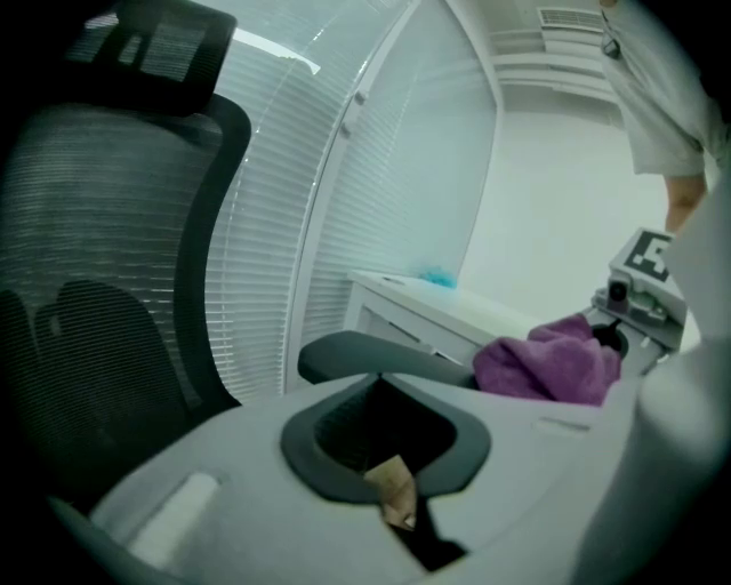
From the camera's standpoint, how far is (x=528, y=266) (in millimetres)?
906

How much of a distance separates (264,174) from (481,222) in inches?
51.84

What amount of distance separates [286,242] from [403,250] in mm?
434

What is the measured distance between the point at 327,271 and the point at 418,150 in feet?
1.77

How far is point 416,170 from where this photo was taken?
54.3cm

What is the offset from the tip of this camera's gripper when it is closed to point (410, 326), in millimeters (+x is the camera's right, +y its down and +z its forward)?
(73, 22, 233)

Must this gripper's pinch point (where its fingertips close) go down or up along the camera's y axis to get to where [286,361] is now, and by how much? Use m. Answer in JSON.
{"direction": "down", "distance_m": 0.153}

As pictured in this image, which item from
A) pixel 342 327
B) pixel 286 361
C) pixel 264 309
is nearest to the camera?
pixel 264 309

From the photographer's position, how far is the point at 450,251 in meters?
0.95

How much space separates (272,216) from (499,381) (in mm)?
447

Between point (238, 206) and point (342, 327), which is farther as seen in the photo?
point (342, 327)

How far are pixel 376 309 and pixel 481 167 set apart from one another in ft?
4.12

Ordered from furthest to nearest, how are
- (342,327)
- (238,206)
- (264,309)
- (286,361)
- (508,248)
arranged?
(508,248) → (342,327) → (286,361) → (264,309) → (238,206)

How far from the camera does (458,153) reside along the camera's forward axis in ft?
2.23

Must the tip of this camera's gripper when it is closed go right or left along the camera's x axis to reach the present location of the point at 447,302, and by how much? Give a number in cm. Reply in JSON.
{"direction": "right", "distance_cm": 17.7}

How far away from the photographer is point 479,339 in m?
0.25

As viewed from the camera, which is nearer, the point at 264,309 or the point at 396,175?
the point at 264,309

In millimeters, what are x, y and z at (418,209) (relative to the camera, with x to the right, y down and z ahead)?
(185, -312, 624)

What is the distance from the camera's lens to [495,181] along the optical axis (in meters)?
0.99

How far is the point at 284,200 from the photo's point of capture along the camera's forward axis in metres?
0.32

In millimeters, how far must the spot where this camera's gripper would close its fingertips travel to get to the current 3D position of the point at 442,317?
216

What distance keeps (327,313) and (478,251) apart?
113.0 cm

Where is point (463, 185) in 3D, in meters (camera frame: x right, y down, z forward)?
(0.511, -0.578, 0.806)

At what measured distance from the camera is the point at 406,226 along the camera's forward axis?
610mm

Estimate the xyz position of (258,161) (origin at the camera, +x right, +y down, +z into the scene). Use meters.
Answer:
(-0.218, -0.249, 0.254)

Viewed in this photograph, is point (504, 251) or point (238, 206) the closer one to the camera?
point (238, 206)

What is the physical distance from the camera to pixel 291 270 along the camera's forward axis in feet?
1.27
